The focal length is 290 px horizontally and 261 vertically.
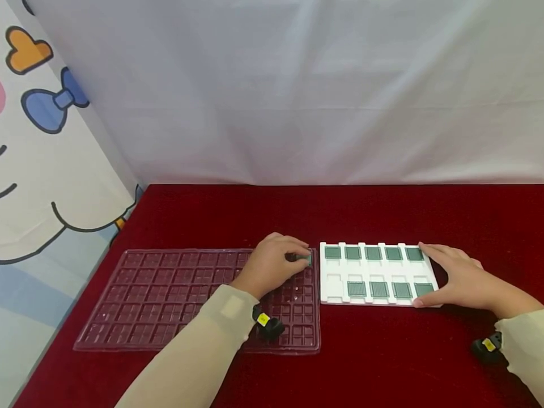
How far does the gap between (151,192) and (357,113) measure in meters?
0.54

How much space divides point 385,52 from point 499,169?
1.329 ft

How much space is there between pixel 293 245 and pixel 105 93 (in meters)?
0.48

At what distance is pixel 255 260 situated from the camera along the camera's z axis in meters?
0.47

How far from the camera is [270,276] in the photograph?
0.45 metres

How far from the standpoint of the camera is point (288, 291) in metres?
0.51

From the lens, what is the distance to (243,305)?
40.8 cm

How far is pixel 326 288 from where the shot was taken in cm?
49.6

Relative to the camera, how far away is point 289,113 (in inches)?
21.70

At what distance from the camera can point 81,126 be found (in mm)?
576

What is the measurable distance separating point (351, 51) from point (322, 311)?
1.554 ft

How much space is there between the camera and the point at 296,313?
1.579ft

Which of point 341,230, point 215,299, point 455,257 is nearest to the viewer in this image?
point 215,299

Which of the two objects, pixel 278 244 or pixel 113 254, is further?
pixel 113 254

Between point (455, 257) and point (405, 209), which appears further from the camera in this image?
point (405, 209)

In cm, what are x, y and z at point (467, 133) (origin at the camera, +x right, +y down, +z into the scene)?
(38.9, -15.5, 54.5)

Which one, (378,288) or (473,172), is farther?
(473,172)

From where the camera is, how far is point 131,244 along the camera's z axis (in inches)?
25.04

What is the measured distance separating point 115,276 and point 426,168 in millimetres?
683

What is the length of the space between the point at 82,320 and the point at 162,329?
5.77 inches

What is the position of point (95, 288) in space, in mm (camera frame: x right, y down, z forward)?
(-325, 173, 562)

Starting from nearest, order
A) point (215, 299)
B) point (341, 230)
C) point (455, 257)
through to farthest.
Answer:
1. point (215, 299)
2. point (455, 257)
3. point (341, 230)

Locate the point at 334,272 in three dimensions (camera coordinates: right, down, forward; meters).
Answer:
(0.114, 0.137, 0.517)
